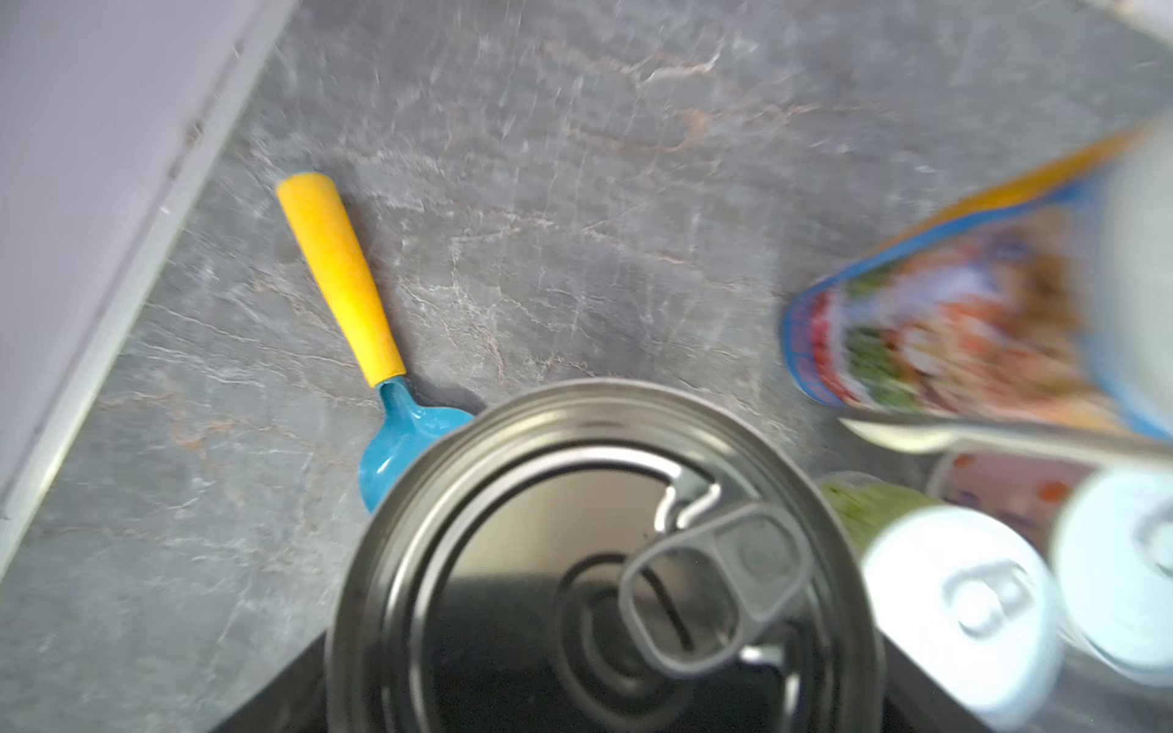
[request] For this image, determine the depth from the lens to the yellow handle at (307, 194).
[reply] 19.5 centimetres.
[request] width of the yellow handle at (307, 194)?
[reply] 2.4 centimetres.
